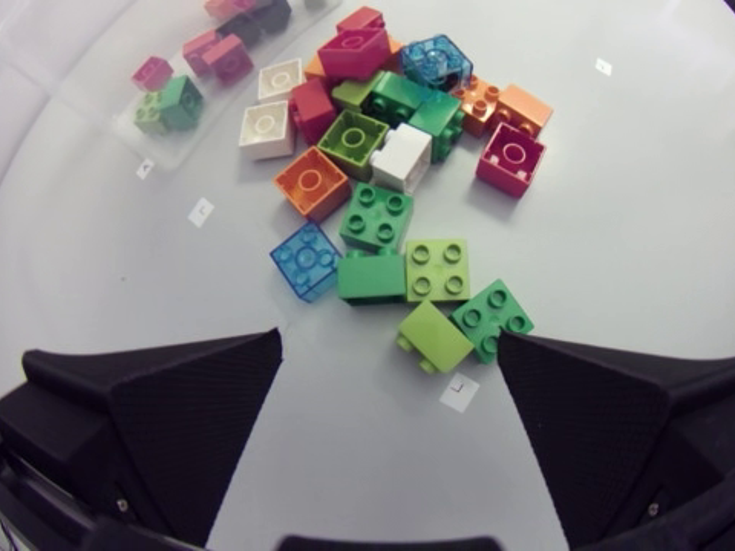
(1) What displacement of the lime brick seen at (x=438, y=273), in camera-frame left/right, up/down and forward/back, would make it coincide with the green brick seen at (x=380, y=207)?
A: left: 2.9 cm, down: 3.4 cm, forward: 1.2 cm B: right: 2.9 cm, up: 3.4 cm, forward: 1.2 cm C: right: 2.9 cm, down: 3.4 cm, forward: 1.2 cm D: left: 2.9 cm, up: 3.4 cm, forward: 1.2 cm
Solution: D
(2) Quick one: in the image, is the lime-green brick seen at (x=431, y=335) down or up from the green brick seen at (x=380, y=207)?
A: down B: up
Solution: A
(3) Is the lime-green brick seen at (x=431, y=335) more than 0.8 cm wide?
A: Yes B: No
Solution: A
